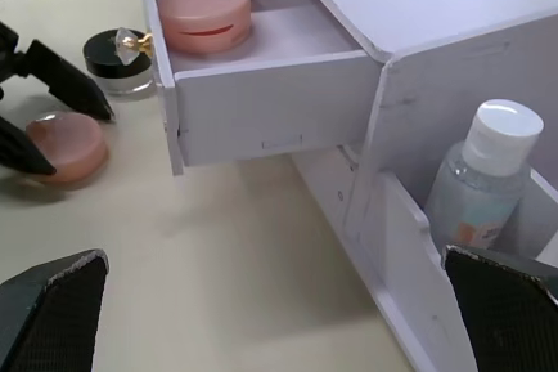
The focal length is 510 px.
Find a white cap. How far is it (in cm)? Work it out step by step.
Location: (504, 131)
Opposite edges: (483, 173), (518, 103)
Size in the image = √((518 - 483)² + (173 - 103)²) = 78 px
Physical size ≈ 2.8 cm
Distance from the camera = focal length × physical size / size in the image = 510 × 2.8 / 78 = 18.3 cm
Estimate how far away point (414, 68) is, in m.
0.198
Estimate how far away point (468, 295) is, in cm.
9.3
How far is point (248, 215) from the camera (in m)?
0.296
